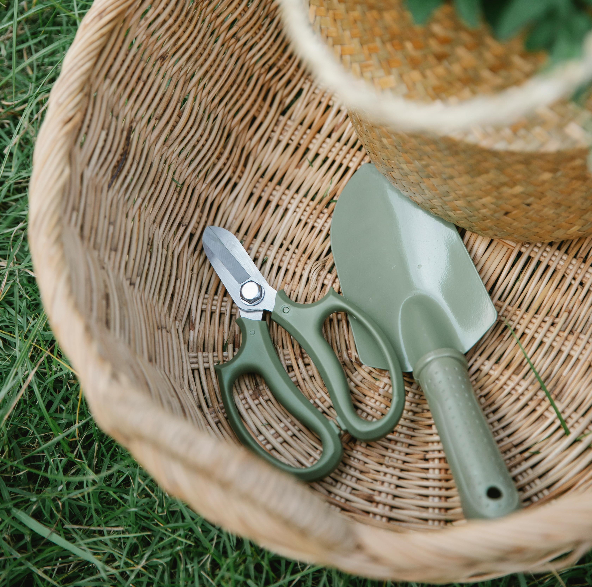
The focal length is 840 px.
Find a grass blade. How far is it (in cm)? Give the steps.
Pixel: (539, 379)
Opposite edges: (504, 318), (569, 432)
Size in pixels = sqrt((569 - 504)^2 + (432 - 318)^2) = 131 px
True size ≈ 9.2 cm
Distance from the camera = focal length * true size / size in pixels = 840 * 9.2 / 131 = 59.0 cm
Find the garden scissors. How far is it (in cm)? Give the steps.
Pixel: (312, 343)
Opposite edges: (205, 229), (360, 439)
Size in pixels = sqrt((360 - 205)^2 + (439 - 229)^2) = 261 px
True size ≈ 18.9 cm
Distance from the camera = focal length * true size / size in pixels = 840 * 18.9 / 261 = 60.8 cm
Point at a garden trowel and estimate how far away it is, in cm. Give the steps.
Pixel: (423, 322)
Opposite edges: (361, 168), (501, 513)
Size in pixels = sqrt((501 - 361)^2 + (513 - 168)^2) = 372 px
True size ≈ 27.5 cm
Distance from the camera = focal length * true size / size in pixels = 840 * 27.5 / 372 = 62.1 cm
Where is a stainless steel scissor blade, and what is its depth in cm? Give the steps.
Pixel: (238, 272)
Opposite edges: (209, 226), (262, 315)
Size in pixels = sqrt((262 - 209)^2 + (315 - 226)^2) = 104 px
True size ≈ 7.8 cm
Distance from the camera = focal length * true size / size in pixels = 840 * 7.8 / 104 = 63.0 cm
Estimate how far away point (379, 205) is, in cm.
64.5
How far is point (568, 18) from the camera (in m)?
0.43
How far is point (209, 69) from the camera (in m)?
0.65
